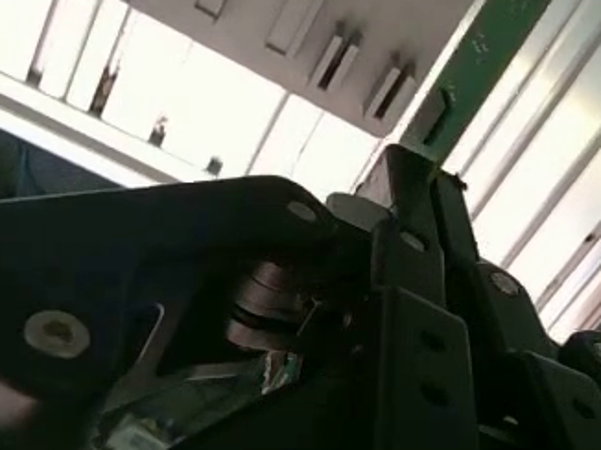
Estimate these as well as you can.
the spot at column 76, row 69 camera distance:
45.1 cm
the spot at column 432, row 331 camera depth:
9.6 cm
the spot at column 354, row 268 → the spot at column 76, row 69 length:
37.2 cm
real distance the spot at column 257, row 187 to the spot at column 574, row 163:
37.2 cm
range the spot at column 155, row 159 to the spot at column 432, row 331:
39.4 cm
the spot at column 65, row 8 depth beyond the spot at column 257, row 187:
31.7 cm
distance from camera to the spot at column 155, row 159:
47.1 cm
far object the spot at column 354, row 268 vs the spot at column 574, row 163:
The spot at column 574, row 163
